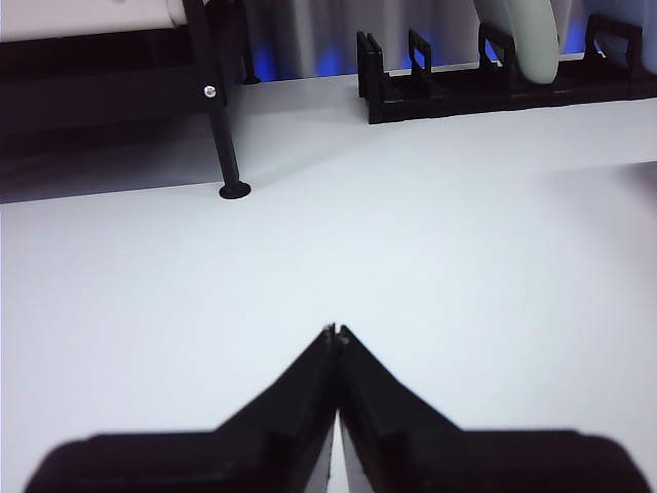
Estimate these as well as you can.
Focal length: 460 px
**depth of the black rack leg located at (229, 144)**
The depth of the black rack leg located at (229, 144) is 0.394 meters.

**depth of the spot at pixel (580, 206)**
The depth of the spot at pixel (580, 206) is 0.363 meters.

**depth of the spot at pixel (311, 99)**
The depth of the spot at pixel (311, 99) is 0.622 meters.

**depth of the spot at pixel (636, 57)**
The depth of the spot at pixel (636, 57) is 0.528 meters.

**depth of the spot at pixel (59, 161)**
The depth of the spot at pixel (59, 161) is 0.505 meters.

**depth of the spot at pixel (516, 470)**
The depth of the spot at pixel (516, 470) is 0.052 meters.

